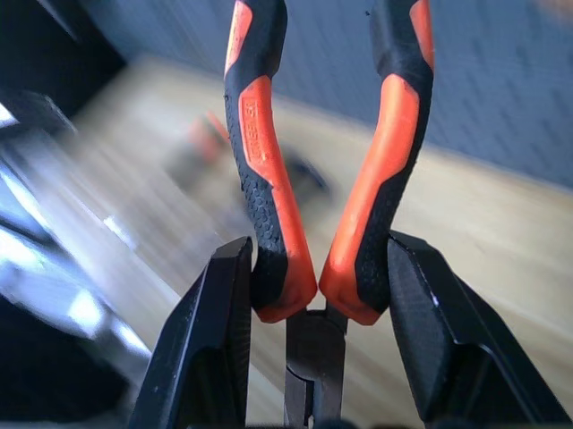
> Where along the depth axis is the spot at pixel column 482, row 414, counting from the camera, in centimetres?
I'd say 6.3 centimetres.
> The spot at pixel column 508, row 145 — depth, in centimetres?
25.3 centimetres, roughly.
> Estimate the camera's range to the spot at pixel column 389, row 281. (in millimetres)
Roughly 86 millimetres.
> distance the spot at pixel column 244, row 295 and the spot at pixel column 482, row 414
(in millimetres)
The distance is about 51 millimetres.
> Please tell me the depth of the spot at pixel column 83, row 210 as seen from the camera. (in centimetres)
The camera is 50.8 centimetres from the spot at pixel column 83, row 210.
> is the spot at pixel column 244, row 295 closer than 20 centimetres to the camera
Yes.
